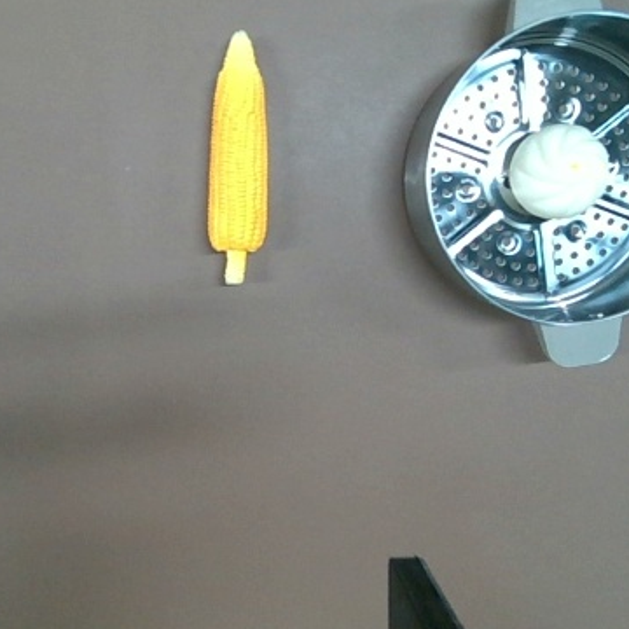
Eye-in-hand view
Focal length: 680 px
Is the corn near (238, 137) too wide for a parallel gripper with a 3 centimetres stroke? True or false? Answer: true
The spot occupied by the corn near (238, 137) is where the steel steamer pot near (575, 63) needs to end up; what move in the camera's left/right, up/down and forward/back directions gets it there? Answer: 28.8 centimetres left, then 7.0 centimetres down, then 2.2 centimetres back
